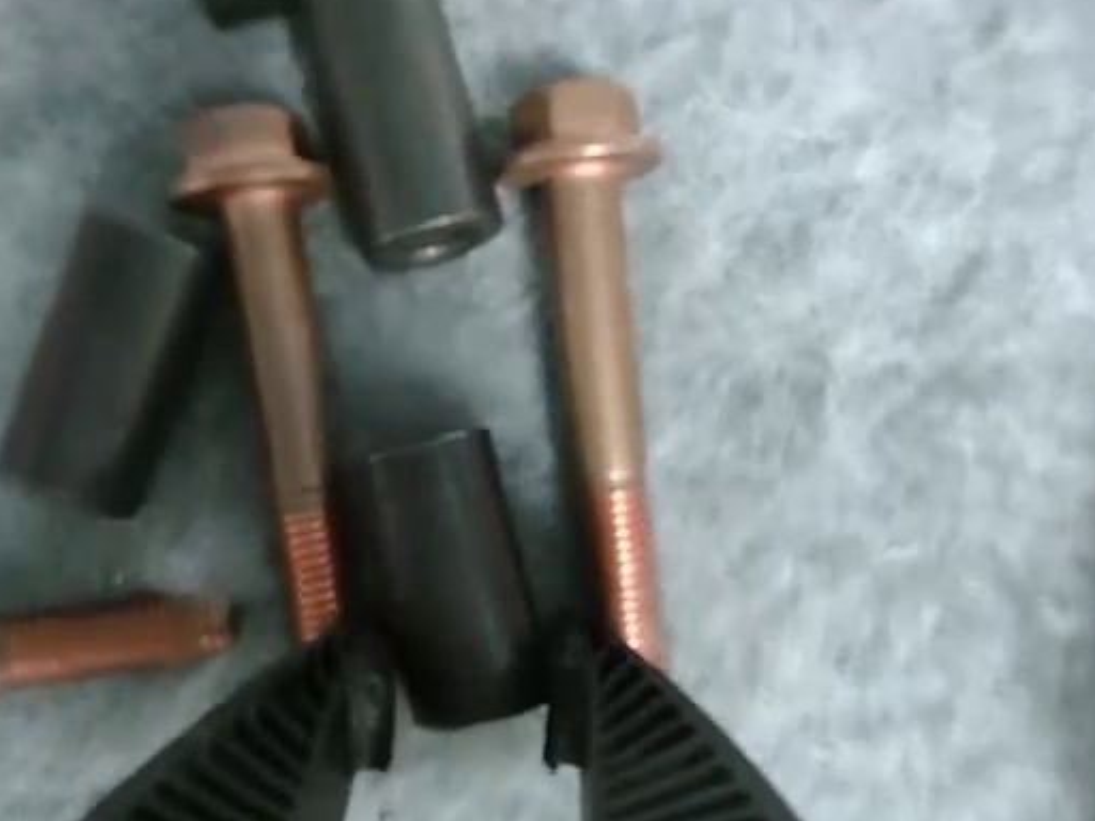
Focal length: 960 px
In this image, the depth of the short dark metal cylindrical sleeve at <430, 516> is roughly 0.11 m.
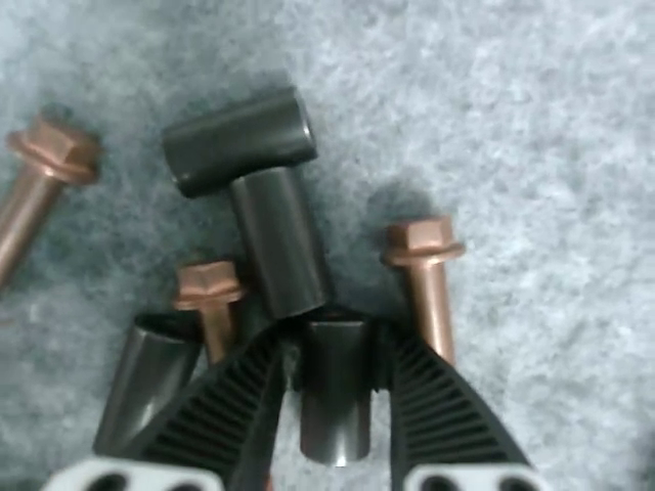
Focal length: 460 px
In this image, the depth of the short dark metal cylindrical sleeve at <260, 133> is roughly 0.10 m.
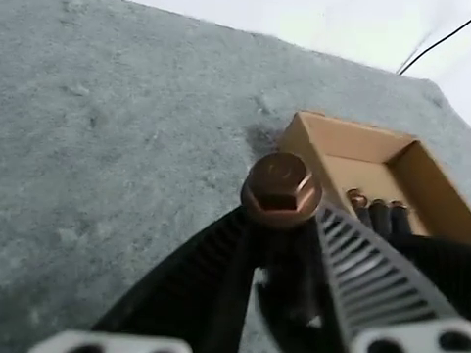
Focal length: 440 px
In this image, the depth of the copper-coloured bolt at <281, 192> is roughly 0.11 m.
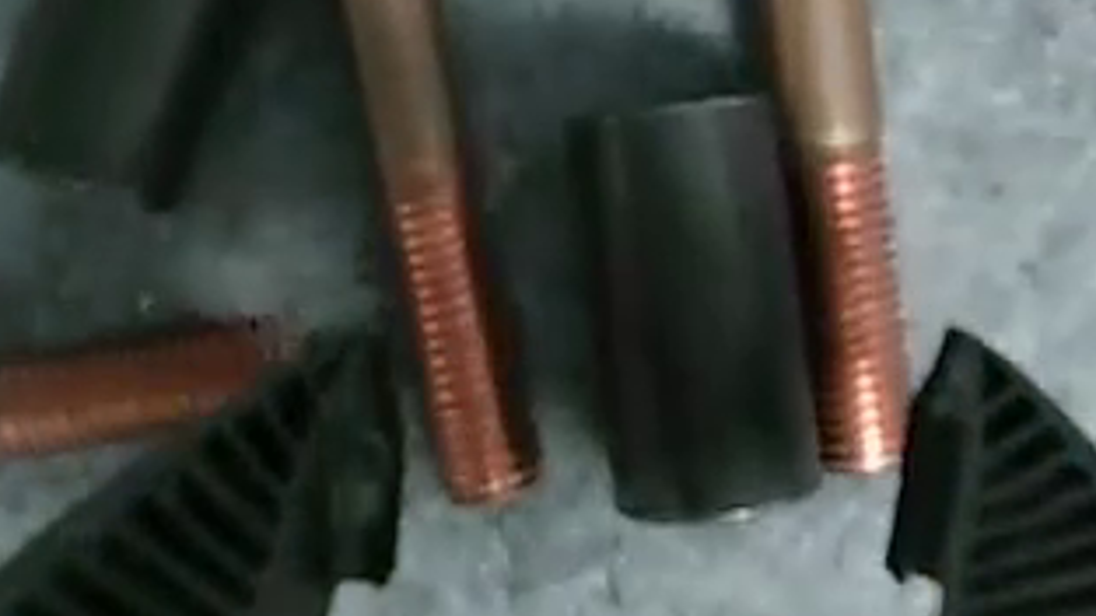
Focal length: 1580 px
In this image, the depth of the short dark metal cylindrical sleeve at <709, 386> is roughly 0.13 m.
